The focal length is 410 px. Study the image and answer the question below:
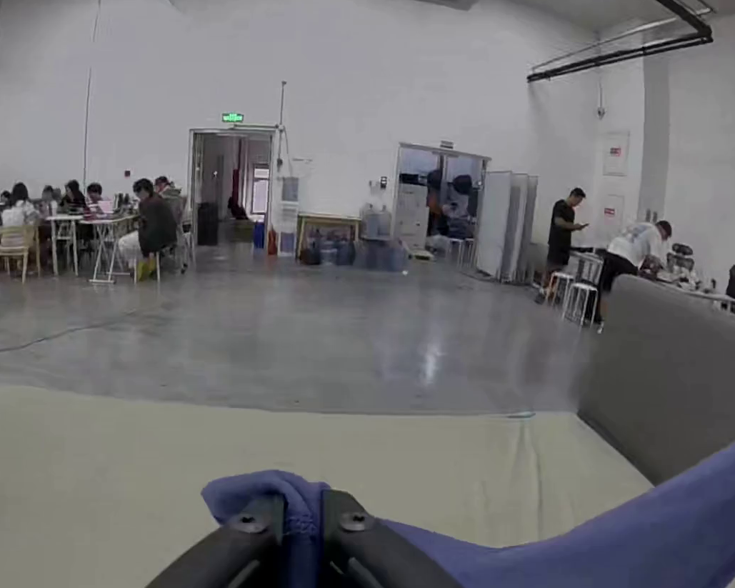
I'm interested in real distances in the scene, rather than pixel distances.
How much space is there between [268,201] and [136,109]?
9.219 feet

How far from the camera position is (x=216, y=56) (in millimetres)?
5665

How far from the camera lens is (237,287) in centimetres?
433.8

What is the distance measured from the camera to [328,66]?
19.973 ft

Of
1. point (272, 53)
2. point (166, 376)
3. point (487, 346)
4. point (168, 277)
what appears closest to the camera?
point (166, 376)

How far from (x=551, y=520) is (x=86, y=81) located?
7965 millimetres

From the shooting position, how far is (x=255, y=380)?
2.296m

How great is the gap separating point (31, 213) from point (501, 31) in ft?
26.553

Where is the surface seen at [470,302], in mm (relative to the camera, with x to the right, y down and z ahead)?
(1281, 96, 4985)

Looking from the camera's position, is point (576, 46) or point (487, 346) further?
point (576, 46)

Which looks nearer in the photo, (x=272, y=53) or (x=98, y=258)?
(x=98, y=258)

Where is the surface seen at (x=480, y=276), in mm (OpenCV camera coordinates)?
(1941, -315, 6862)

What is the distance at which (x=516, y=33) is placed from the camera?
645.8 centimetres

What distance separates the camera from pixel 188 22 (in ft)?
17.684

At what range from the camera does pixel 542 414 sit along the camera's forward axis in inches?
50.42

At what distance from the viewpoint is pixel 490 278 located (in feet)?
22.380

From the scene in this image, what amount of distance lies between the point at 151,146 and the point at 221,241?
7.003 feet

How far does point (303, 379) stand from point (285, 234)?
4.382m

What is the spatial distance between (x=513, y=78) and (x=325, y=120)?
362.4cm

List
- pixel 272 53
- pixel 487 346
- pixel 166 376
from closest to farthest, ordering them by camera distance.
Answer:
pixel 166 376 → pixel 487 346 → pixel 272 53

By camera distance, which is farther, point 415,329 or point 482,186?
point 482,186

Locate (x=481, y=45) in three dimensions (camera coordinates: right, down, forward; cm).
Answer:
(222.6, -447.6, 643.1)

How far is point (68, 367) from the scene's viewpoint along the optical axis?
198.5 centimetres
